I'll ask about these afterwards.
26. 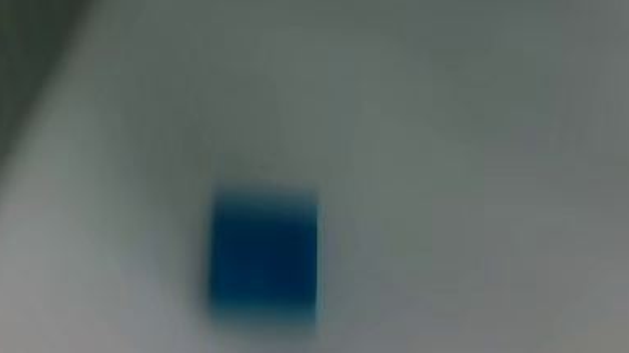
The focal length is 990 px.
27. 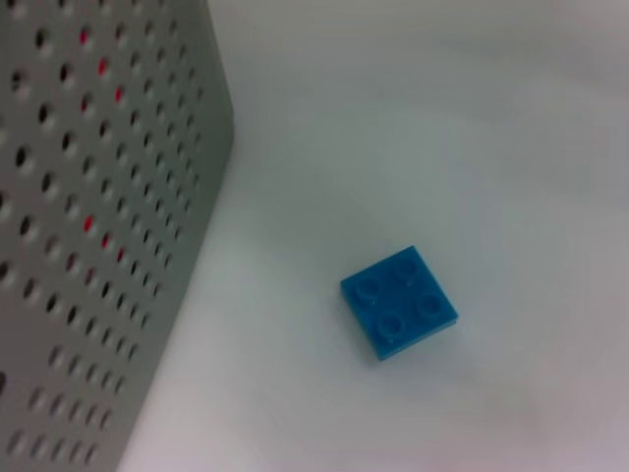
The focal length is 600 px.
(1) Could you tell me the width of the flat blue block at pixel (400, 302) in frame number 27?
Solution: I'd put it at 3.2 centimetres.
